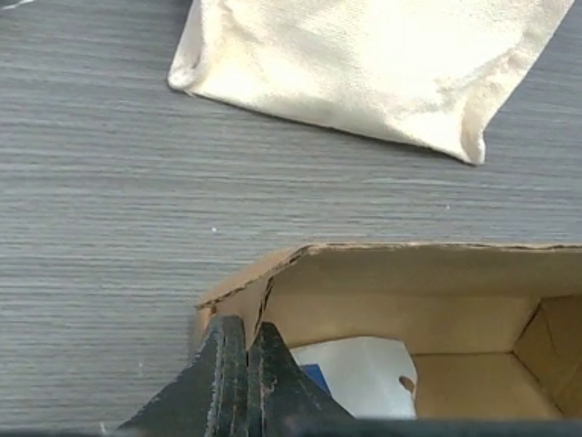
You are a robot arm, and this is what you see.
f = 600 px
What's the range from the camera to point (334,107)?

I'd estimate 25.7 cm.

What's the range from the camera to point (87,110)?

I'd estimate 24.8 cm.

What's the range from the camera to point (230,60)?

I'd estimate 26.0 cm.

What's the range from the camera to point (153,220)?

I'd estimate 22.6 cm.

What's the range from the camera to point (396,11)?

I'd estimate 23.5 cm.

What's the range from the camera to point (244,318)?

I'd estimate 14.1 cm.

